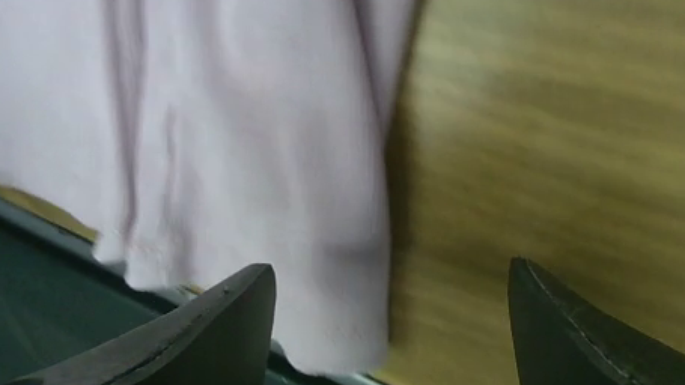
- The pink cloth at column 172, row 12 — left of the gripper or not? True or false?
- True.
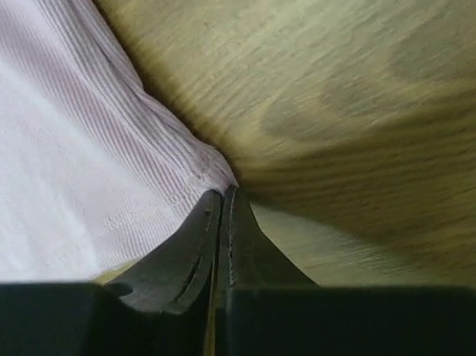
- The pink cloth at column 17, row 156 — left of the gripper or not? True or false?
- True.
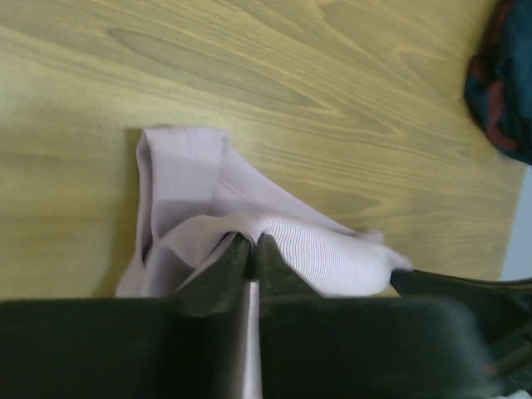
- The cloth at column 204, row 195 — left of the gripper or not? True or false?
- True.
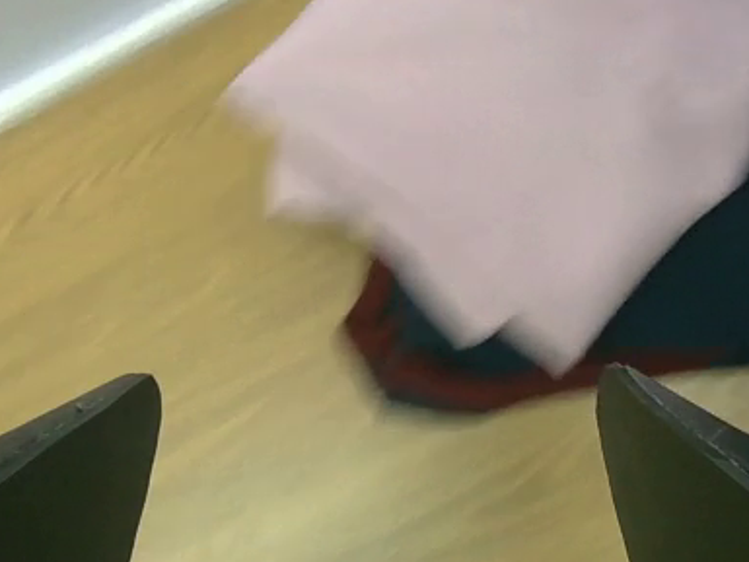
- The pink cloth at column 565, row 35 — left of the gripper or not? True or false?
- False.
